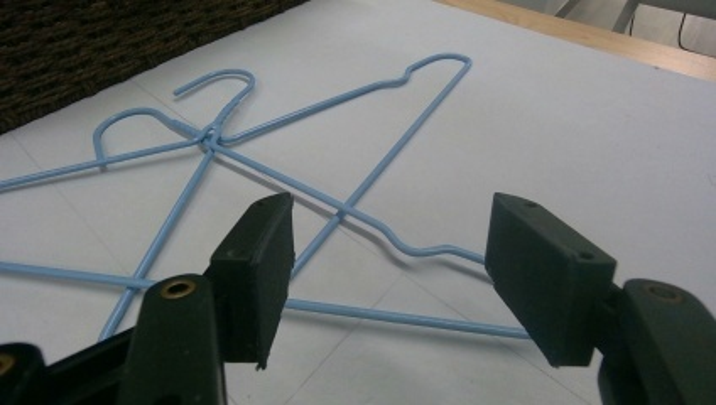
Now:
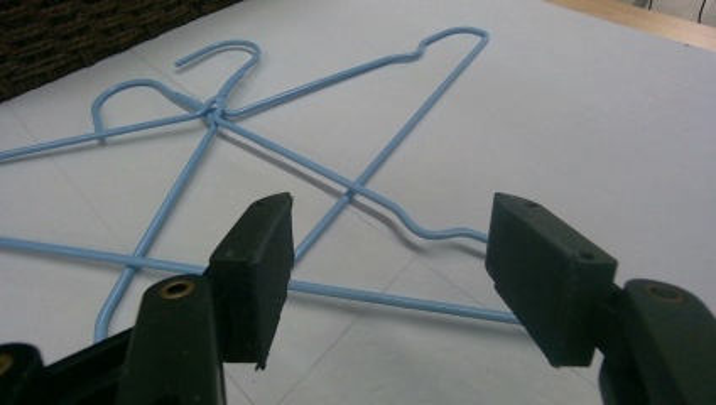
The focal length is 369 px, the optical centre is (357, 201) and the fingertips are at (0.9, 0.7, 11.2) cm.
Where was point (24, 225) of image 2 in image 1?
[28, 250]
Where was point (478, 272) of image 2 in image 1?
[463, 287]
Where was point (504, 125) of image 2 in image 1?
[486, 146]
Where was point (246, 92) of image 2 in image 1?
[242, 118]
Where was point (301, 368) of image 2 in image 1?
[294, 383]
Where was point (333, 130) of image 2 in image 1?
[324, 154]
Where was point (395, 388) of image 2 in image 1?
[384, 401]
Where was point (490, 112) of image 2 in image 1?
[473, 134]
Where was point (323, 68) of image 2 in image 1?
[315, 94]
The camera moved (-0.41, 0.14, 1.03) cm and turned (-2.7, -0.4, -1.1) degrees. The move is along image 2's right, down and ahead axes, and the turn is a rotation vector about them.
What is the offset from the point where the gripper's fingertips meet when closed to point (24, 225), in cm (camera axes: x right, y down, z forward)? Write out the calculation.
Match in image 1: (28, 250)
Lens distortion: small
With the camera's turn undone = (28, 250) rotated by (2.7, 0.4, 1.1) degrees = (33, 226)
Parallax in x = 33 - 24 = 9 px, too small to triangulate
Depth ~ 19.1 cm
Right of the camera ~ -17.4 cm
Down from the camera ~ 1.2 cm
Offset = (right, down, depth) - fingertips = (-17.4, 1.2, 19.1) - (0.9, 0.7, 11.2) = (-18.3, 0.5, 7.9) cm
Between the fingers? no
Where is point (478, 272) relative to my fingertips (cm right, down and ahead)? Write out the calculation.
Match in image 1: (463, 287)
Lens distortion: small
With the camera's turn undone = (463, 287) rotated by (2.7, 0.4, 1.1) degrees = (463, 271)
Parallax in x = 463 - 478 = -15 px
Pixels from centre = 463 - 357 = 106 px
Depth = (focal length * move right - pixels from centre * move ahead) / parallax = (369 * (-0.41) - 106 * 1.03) / (-15) = (-151.29 - 109.18) / (-15) = -260.47 / (-15) = 17.4 cm
Right of the camera = (x - centre x) * depth / focal length = (478 - 357) * 17.4 / 369 = 5.7 cm
Down from the camera = (y - centre y) * depth / focal length = (272 - 201) * 17.4 / 369 = 3.3 cm
Offset = (right, down, depth) - fingertips = (5.7, 3.3, 17.4) - (0.9, 0.7, 11.2) = (4.8, 2.6, 6.2) cm
Between the fingers? no
